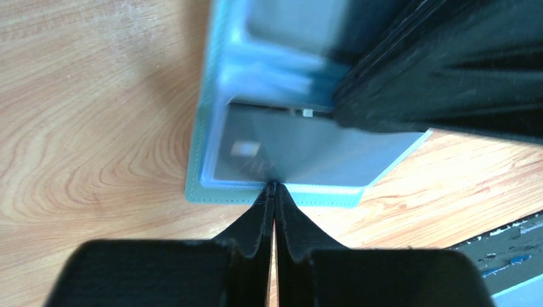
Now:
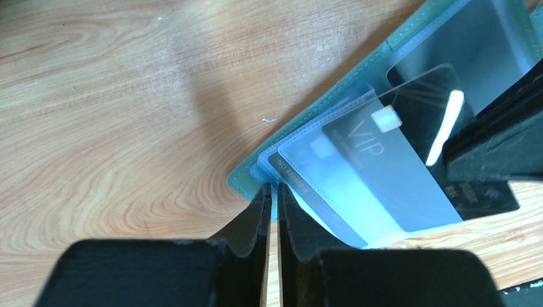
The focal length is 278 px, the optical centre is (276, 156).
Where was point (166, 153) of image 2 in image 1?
[112, 108]
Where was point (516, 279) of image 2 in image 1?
[479, 229]
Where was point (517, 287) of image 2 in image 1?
[479, 236]
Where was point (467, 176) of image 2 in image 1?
moved
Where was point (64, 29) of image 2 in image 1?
out of view
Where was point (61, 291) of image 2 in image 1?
on the gripper
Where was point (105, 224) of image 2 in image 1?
[43, 199]
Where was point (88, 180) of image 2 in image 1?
[10, 145]
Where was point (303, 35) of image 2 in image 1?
out of view
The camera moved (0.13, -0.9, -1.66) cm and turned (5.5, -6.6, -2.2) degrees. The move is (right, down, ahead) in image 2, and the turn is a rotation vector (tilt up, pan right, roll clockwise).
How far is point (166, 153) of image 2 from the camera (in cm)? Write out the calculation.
Same point in image 1: (112, 108)
Lens distortion: small
Corrected for the turn = (112, 108) rotated by (-5.5, 6.6, 2.2) degrees = (156, 132)
Shift in y = 132 - 153 = -21 px
Pixels from centre = 132 - 156 = -24 px
Depth = (focal length · move down - pixels from centre · move ahead) / shift = (278 · (-0.9) - (-24) · (-1.66)) / (-21) = (-250.2 - 39.84) / (-21) = -290.04 / (-21) = 13.8 cm
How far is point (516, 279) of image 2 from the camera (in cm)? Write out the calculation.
Same point in image 1: (479, 229)
Lens distortion: small
Corrected for the turn = (479, 229) rotated by (-5.5, 6.6, 2.2) degrees = (537, 277)
Shift in x = 537 - 516 = 21 px
Pixels from centre = 537 - 276 = 261 px
Depth = (focal length · move right - pixels from centre · move ahead) / shift = (278 · 0.13 - 261 · (-1.66)) / 21 = (36.14 - (-433.26)) / 21 = 469.4 / 21 = 22.4 cm
